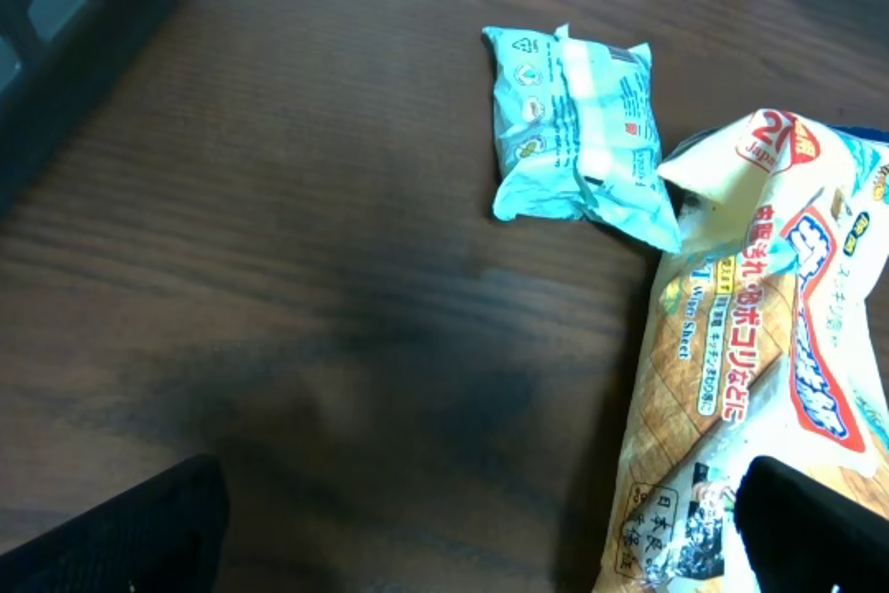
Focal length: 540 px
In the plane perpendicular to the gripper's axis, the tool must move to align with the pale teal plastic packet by 4 cm to the right and 3 cm up.
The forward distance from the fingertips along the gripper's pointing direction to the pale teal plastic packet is 15 cm.
